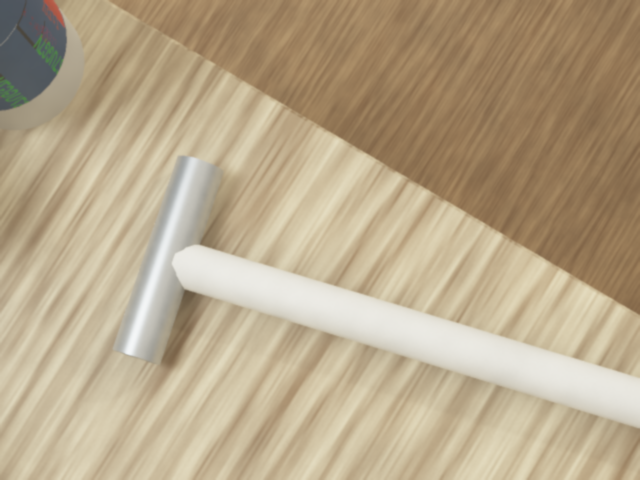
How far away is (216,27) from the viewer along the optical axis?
62.54 inches

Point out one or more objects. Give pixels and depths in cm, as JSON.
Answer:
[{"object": "hammer", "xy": [338, 311], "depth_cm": 72.8}]

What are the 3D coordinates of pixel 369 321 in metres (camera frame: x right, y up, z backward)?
(0.026, -0.042, -0.726)

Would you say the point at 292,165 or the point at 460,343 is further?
the point at 292,165

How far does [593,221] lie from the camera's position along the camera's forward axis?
4.983ft

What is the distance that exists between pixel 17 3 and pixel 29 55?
0.044m

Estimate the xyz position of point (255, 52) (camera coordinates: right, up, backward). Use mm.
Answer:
(-73, 212, -1580)

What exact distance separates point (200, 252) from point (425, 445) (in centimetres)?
15.7

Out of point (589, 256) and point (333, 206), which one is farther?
point (589, 256)

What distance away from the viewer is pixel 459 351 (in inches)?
28.33

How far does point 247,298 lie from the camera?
0.735m

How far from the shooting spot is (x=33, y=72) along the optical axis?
719mm

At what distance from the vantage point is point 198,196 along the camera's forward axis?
74.5cm

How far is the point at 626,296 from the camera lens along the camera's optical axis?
4.928 feet

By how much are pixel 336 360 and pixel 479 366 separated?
0.079 metres

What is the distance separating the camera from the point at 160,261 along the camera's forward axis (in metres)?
0.738

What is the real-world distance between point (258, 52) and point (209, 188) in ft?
2.793

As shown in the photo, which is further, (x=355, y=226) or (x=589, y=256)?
(x=589, y=256)
